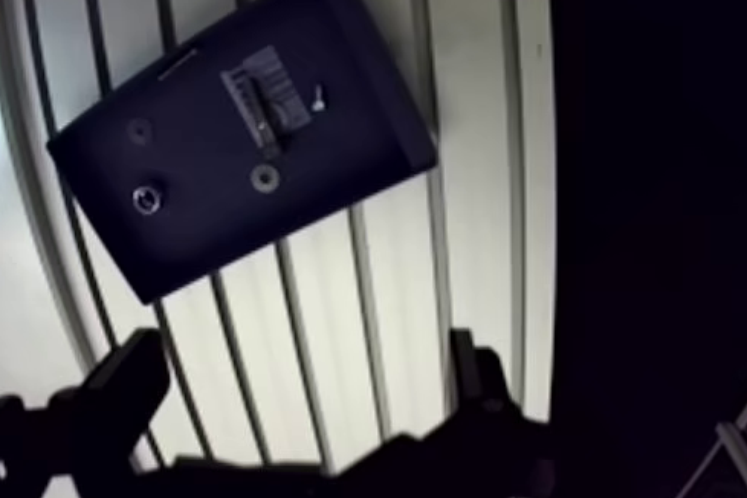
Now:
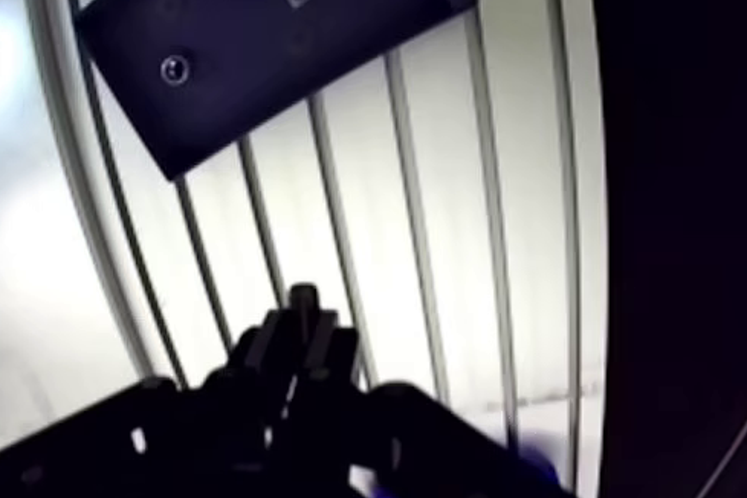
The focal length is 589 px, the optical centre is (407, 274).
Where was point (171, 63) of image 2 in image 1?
[143, 193]
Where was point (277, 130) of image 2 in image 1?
[245, 260]
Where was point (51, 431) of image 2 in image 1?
on the gripper
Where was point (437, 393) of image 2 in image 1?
hidden
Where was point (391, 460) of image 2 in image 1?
out of view
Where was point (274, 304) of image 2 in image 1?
[241, 404]
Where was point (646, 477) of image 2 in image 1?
out of view
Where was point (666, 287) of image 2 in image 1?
[633, 325]
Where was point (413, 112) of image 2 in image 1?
[372, 250]
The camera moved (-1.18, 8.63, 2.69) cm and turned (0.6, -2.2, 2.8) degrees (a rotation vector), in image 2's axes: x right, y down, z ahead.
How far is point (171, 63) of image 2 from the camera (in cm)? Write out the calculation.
In image 1: (143, 193)
Lens distortion: too large to triangulate
Depth: about 31.7 cm
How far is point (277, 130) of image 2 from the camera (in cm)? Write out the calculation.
In image 1: (245, 260)
Lens distortion: small
Corrected for the turn = (245, 260) rotated by (-0.6, 2.2, -2.8) degrees = (269, 274)
Parallax in y = 274 - 130 = 144 px
Pixels from centre = 274 - 274 = 0 px
Depth = (focal length * move down - pixels from centre * move ahead) / parallax = (589 * 8.63 - 0 * 2.69) / 144 = (5083.07 - 0) / 144 = 5083.07 / 144 = 35.3 cm
